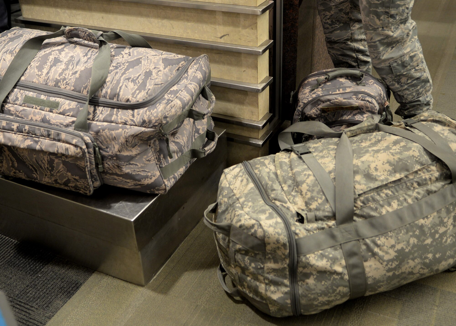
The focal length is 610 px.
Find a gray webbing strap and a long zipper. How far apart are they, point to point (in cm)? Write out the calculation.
Gray webbing strap: pixel (348, 216), depth ≈ 160.5 cm
Long zipper: pixel (291, 241), depth ≈ 157.5 cm
Gap in the image plane ≈ 16.5 cm
Depth gap = 160.5 - 157.5 = 3.0 cm
Straight-line distance = sqrt(gap in the image plane^2 + depth gap^2) = sqrt(16.5^2 + 3.0^2) = 16.8 cm
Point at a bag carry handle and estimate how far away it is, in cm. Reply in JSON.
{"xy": [324, 130], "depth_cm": 178.6}
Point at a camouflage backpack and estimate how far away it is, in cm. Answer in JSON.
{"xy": [341, 98], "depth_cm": 191.1}
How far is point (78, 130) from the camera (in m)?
1.678
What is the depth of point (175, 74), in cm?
174.5
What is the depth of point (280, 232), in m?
1.576
